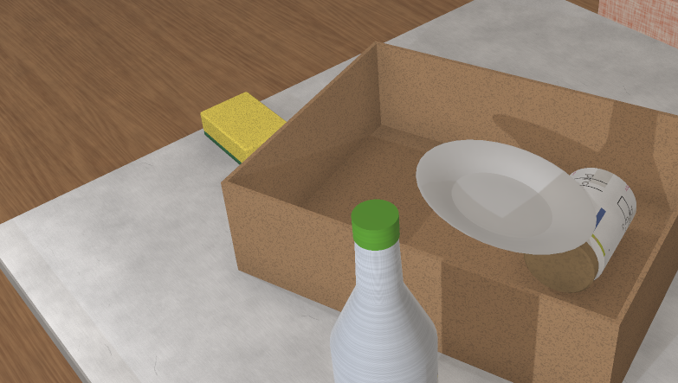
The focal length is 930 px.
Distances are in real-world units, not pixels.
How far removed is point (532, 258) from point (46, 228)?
0.549 m

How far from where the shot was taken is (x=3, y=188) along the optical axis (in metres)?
2.198

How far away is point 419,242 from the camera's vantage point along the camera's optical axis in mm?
1002

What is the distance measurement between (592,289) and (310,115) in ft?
1.141

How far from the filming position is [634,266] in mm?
950

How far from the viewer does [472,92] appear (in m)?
1.068

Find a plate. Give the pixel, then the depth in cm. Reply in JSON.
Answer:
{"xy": [506, 197], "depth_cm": 90.9}

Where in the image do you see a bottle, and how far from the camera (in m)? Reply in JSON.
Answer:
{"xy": [383, 322], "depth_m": 0.617}

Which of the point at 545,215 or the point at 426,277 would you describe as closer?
the point at 426,277

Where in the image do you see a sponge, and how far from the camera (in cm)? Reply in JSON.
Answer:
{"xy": [240, 125], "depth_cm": 114.2}

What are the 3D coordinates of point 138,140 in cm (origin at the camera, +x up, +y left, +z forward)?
(12.7, 49.8, 231.0)

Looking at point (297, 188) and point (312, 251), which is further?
point (297, 188)

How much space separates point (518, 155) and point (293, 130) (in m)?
0.238

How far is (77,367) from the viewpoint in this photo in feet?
2.978

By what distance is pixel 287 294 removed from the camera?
961 mm

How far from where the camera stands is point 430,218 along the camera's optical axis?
40.60 inches

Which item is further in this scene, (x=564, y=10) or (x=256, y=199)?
(x=564, y=10)

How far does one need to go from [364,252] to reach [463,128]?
1.785ft

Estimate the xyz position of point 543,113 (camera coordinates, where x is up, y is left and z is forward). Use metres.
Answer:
(0.086, -0.225, 1.031)

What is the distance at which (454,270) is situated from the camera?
80.6 centimetres
